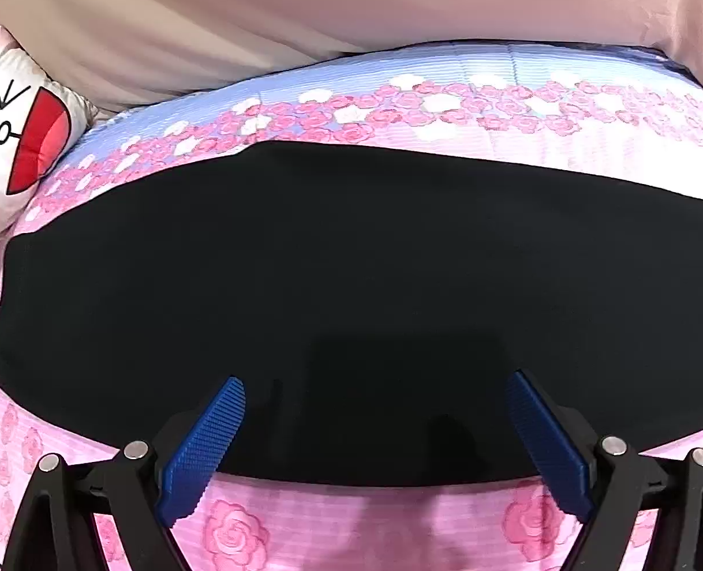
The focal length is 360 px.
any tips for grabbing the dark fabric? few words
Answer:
Pinch an edge, lift gently, avoid catching the sheet.
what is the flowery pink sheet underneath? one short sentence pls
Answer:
The flowery pink sheet is under a large piece of black cloth.
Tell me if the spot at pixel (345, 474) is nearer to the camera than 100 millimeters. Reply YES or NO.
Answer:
NO.
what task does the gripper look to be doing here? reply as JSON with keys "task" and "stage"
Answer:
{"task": "handling a piece of black fabric, maybe to pick up or fold it", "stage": "jaws open, nothing grasped yet"}
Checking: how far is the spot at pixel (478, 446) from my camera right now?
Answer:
132 millimeters.
